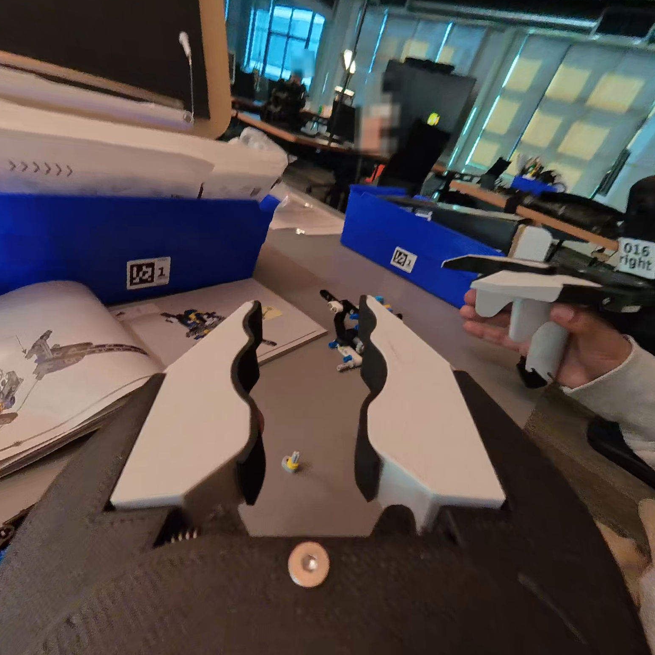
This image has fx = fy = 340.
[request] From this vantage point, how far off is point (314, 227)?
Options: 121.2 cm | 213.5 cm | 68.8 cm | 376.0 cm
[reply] 68.8 cm
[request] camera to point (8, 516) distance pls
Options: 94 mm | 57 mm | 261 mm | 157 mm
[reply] 157 mm
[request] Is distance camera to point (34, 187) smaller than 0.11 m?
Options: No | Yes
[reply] No
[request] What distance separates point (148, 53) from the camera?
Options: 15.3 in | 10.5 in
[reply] 15.3 in
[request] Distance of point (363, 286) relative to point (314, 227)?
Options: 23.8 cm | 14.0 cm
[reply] 23.8 cm
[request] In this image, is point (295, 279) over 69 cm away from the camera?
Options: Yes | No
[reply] No
